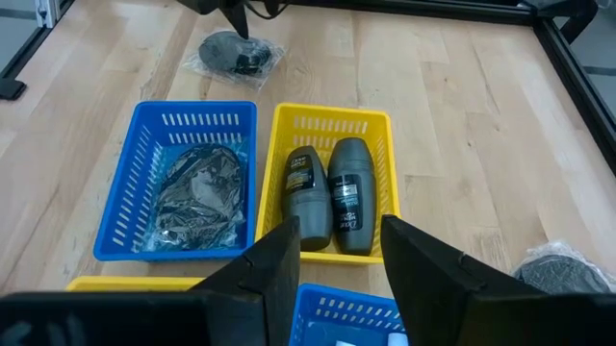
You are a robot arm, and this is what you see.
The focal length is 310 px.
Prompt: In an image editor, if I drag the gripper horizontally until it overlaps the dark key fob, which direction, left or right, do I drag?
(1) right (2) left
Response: (2) left

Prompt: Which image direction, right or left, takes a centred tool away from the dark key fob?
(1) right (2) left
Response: (1) right

